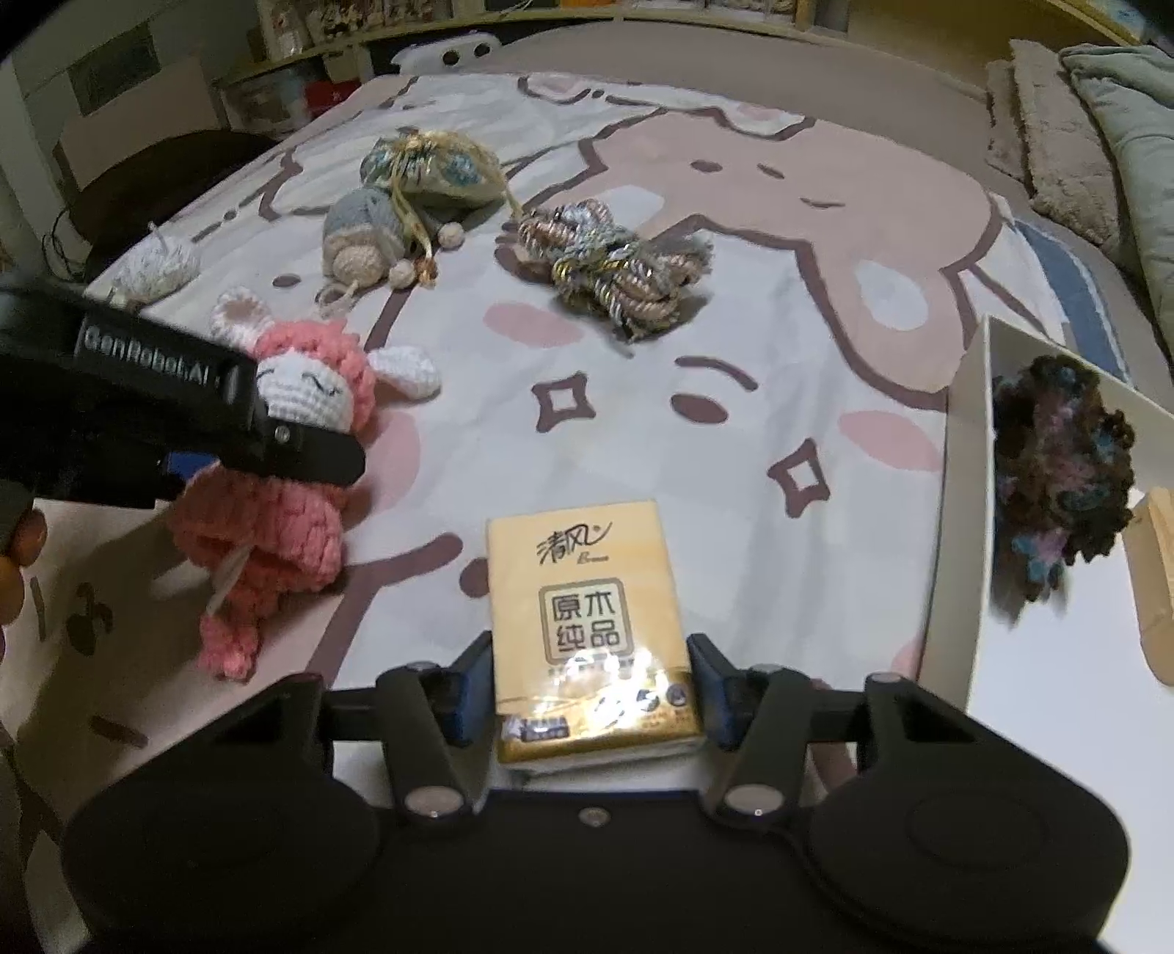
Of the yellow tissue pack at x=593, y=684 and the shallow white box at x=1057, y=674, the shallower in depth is the yellow tissue pack.
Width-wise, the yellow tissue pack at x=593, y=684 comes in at 4.5cm.
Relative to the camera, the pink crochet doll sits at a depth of 14.1cm.
